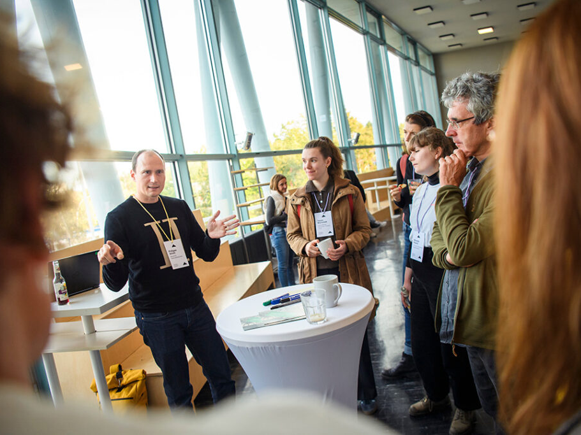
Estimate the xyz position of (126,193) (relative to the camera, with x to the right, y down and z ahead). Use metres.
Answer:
(-1.67, -0.24, 4.16)

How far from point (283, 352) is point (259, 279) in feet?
10.0

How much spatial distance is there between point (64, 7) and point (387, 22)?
1258 centimetres

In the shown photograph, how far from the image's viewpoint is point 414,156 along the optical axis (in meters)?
2.27

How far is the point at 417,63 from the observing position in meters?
17.1

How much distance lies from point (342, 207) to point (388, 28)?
44.8ft

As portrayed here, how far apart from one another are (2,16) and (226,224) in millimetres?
2282

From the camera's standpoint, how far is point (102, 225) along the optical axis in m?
3.83

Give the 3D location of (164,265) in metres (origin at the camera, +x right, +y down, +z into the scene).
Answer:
(-0.73, 0.28, 2.36)

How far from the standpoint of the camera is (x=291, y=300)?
2.13 m

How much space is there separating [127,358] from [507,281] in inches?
117

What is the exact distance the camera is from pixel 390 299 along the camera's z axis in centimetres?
460

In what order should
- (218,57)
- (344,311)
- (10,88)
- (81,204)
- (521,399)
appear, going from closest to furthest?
(10,88)
(81,204)
(521,399)
(344,311)
(218,57)

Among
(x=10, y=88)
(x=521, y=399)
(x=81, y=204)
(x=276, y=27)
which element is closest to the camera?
(x=10, y=88)

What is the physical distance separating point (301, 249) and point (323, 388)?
95 cm

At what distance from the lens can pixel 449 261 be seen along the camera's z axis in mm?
1758

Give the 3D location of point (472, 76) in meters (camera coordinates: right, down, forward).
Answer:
(0.80, -0.62, 1.83)

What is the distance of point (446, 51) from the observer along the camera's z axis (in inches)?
798

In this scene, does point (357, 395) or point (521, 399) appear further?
point (357, 395)

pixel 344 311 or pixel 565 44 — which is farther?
pixel 344 311

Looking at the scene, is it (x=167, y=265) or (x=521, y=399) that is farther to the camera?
(x=167, y=265)

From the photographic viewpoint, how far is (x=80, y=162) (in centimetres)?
48

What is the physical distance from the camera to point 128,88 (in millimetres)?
4708
